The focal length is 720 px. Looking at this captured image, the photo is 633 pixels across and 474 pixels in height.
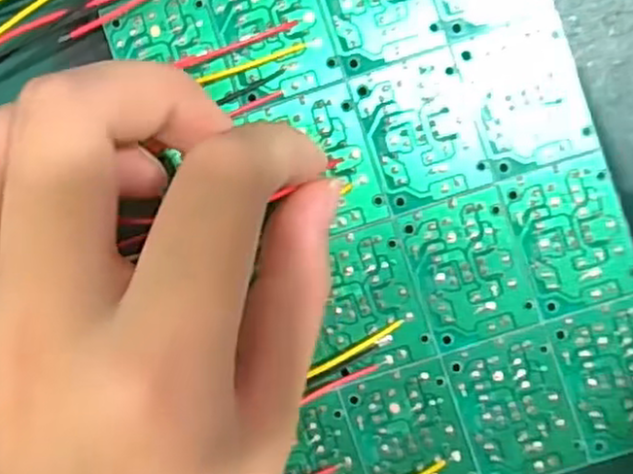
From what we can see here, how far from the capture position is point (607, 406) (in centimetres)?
18.4

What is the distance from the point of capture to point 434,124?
17.5cm

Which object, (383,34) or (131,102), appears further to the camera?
(383,34)

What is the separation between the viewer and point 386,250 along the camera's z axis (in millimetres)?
178

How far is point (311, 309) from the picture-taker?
6.13 inches

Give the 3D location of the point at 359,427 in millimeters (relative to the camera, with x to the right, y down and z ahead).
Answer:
(10, 45, 182)

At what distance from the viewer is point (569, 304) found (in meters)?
0.182

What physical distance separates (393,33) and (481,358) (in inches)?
3.18

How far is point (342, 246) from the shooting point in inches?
6.99

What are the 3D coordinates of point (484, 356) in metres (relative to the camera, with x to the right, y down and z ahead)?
(0.039, 0.028, 0.182)

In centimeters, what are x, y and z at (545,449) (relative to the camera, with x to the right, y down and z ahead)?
(5.3, 5.0, 18.4)

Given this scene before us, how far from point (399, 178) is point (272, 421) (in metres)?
0.065

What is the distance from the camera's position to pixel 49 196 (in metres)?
0.117

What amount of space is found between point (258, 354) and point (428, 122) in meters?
0.069

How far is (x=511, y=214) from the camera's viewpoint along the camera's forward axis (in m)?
0.179

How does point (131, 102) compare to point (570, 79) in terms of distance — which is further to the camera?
point (570, 79)

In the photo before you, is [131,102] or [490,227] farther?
[490,227]

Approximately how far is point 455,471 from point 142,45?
0.128 metres

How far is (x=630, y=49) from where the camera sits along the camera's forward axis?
190 mm

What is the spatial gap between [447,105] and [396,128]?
13 millimetres

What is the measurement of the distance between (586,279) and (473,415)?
0.042 metres
